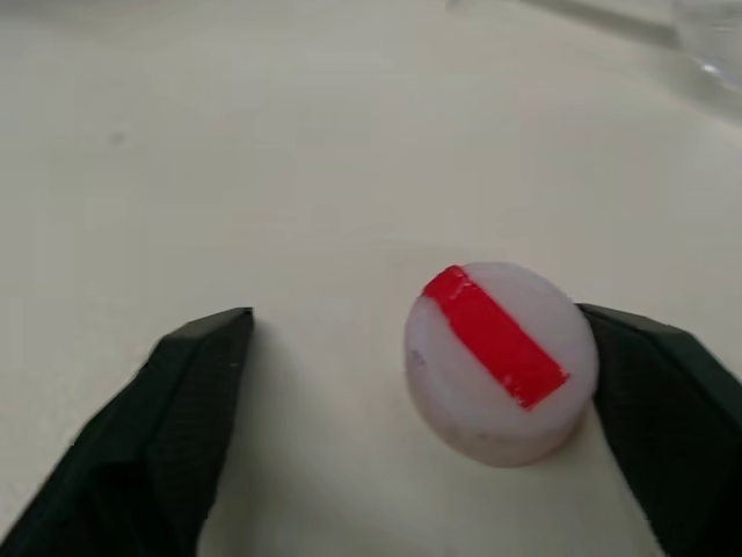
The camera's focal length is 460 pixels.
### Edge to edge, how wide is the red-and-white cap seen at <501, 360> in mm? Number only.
35

